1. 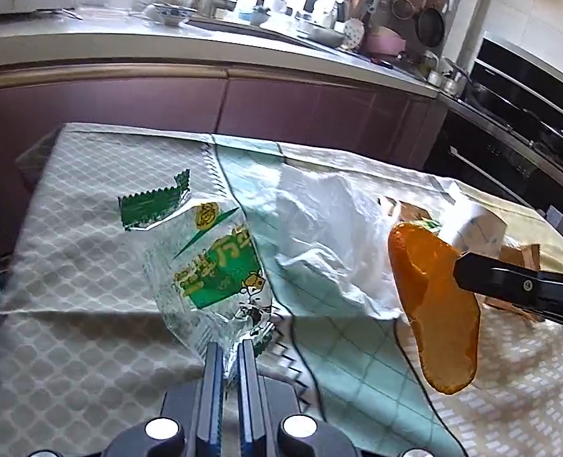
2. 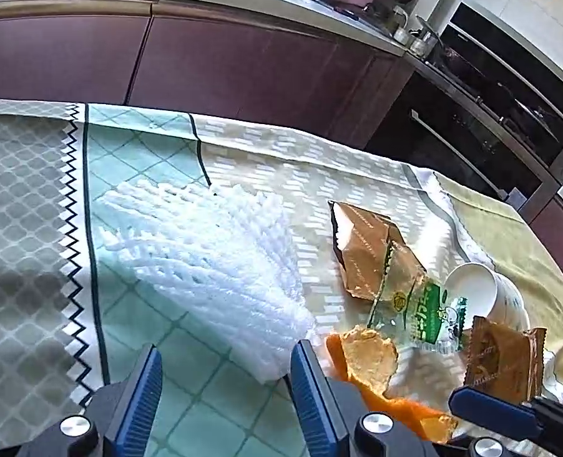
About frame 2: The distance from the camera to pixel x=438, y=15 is 1.75 metres.
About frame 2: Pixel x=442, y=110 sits 1.55 metres from the camera.
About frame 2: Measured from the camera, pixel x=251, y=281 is 0.17 metres away.
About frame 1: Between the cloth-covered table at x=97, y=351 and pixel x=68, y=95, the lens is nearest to the cloth-covered table at x=97, y=351.
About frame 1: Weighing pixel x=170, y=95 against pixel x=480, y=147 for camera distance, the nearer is pixel x=170, y=95.
